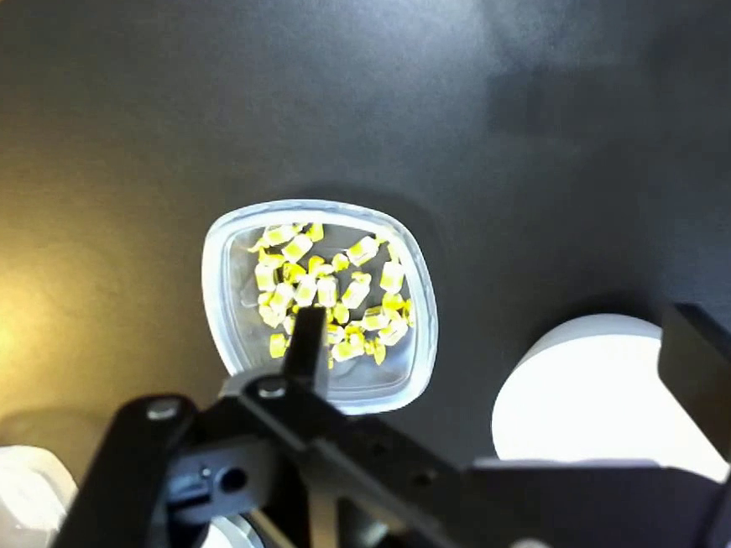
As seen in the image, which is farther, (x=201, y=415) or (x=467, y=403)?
(x=467, y=403)

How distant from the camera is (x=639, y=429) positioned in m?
0.406

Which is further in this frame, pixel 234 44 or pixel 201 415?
pixel 234 44

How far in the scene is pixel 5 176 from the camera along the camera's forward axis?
541 mm

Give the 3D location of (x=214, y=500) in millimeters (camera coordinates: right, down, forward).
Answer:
(-28, 42, 114)

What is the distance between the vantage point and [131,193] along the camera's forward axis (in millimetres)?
515

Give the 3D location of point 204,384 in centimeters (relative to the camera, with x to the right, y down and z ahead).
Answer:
(-15.1, 10.4, 58.4)

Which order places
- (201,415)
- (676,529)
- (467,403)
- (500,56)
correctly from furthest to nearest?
(467,403) → (500,56) → (201,415) → (676,529)

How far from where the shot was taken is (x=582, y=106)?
1.316 ft

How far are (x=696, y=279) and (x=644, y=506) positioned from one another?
0.395 m

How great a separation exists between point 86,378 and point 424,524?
61.7cm

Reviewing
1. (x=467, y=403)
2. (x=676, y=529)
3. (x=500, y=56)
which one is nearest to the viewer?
(x=676, y=529)

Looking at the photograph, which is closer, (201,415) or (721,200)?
(201,415)

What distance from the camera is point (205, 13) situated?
0.437m

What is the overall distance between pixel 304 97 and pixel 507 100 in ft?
0.474

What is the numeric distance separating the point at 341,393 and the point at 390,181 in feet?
0.595

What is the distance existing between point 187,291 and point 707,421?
0.467m

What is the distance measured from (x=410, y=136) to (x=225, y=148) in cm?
14.5

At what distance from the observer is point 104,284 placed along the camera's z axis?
562 millimetres

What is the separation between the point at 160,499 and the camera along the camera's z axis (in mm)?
88

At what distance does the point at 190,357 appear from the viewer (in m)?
0.574

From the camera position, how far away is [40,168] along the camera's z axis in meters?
0.528

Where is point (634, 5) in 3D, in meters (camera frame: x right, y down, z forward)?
(0.165, -0.164, 0.371)
